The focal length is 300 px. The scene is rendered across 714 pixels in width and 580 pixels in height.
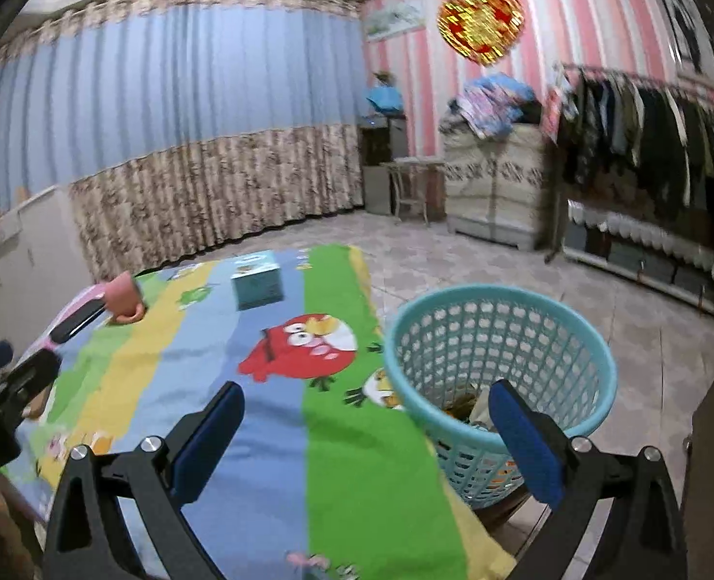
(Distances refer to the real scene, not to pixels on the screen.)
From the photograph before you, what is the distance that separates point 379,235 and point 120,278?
204.1 centimetres

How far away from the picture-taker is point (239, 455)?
19.1cm

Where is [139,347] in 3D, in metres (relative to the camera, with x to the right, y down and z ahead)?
(-0.301, 0.078, 0.327)

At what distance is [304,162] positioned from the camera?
2682 millimetres

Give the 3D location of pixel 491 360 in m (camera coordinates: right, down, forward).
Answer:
(0.197, 0.104, 0.399)

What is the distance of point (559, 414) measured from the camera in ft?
0.952

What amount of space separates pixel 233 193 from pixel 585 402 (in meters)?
2.674

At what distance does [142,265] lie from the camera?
1.980 metres

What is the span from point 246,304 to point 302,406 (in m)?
0.225

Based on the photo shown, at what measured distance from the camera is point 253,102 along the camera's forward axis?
2145 millimetres

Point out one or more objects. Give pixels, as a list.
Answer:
- teal mesh basket (499, 315)

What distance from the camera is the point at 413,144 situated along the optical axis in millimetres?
2701

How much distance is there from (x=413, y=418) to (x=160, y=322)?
1.270 feet

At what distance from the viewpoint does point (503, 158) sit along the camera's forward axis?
1.667m

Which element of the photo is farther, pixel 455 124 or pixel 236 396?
pixel 455 124

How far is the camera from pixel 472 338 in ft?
1.295

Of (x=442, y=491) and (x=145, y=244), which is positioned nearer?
(x=442, y=491)

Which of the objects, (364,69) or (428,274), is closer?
(428,274)
